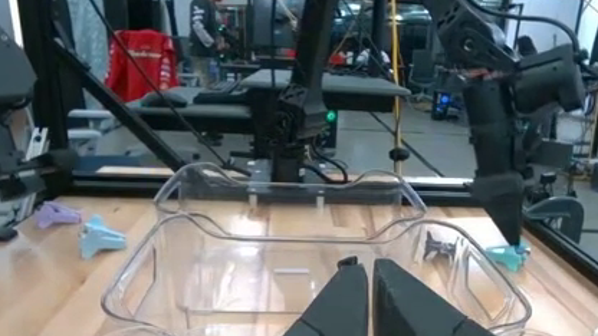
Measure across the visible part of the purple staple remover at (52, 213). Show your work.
Physical size ≈ 5.2 cm
Endpoints: (36, 216), (76, 210)
Size in the image = sqrt((76 - 36)^2 + (216 - 210)^2) = 40 px
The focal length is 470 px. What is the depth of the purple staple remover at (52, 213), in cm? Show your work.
Depth = focal length * physical size / size in the image = 470 * 5.2 / 40 = 61.1 cm
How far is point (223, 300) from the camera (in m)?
0.468
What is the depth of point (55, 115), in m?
0.681
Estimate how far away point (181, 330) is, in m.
0.419
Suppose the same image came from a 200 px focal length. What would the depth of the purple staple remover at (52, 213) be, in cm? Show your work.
Depth = focal length * physical size / size in the image = 200 * 5.2 / 40 = 26.0 cm
